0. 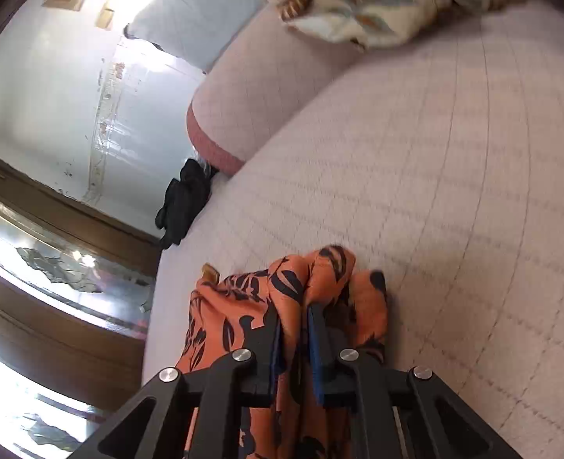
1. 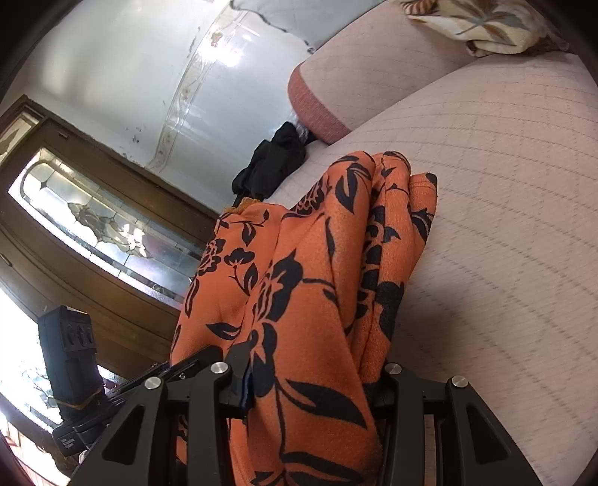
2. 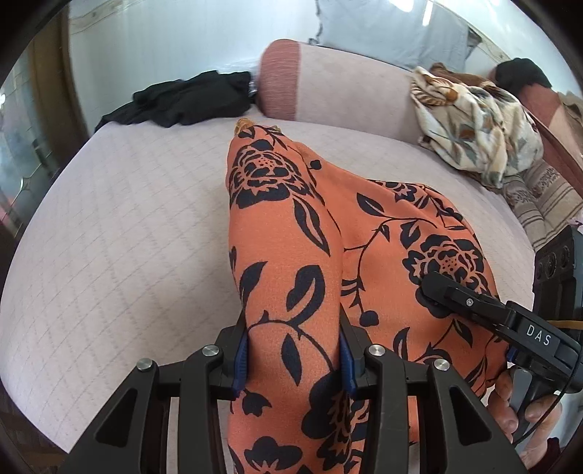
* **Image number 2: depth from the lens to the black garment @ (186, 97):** 392mm.
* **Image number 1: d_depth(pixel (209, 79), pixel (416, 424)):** 613mm.
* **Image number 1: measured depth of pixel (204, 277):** 211mm.
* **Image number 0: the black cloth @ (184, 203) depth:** 613mm.
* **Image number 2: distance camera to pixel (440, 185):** 425mm.
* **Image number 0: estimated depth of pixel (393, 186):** 172mm.
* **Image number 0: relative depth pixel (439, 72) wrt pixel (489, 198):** 63mm.
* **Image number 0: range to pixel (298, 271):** 115mm.
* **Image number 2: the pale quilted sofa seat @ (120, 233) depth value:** 246mm.
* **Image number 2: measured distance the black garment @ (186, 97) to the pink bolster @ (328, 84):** 362mm.
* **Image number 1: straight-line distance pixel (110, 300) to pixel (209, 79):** 1060mm.
